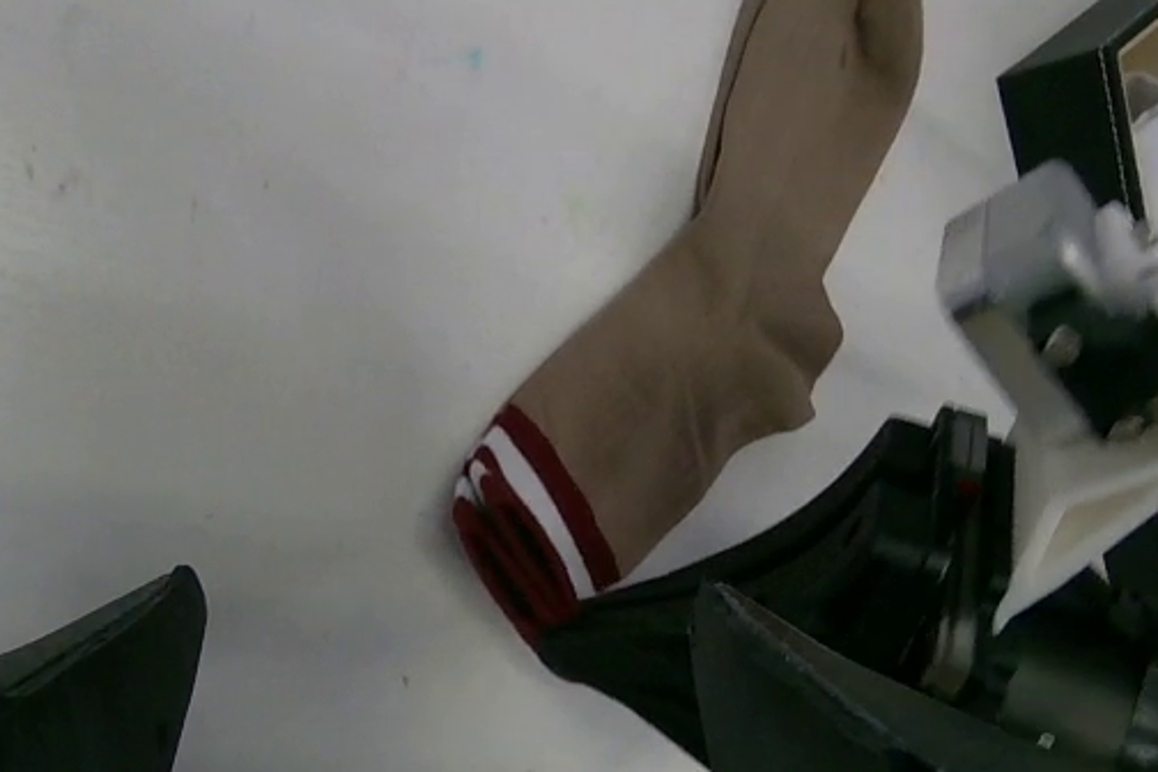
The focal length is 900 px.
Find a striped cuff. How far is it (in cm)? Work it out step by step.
Position in the image: (538, 550)
Edge pixels: (476, 449), (577, 607)
Span in the image = sqrt((577 - 476)^2 + (607 - 449)^2) = 188 px
True span: about 5.7 cm
Depth = focal length * true span / span in the image = 900 * 5.7 / 188 = 27.3 cm
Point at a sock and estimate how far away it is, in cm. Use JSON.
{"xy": [706, 354], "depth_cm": 32.9}
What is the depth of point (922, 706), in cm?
9.4
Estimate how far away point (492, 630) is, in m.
0.29
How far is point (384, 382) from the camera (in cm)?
26.4
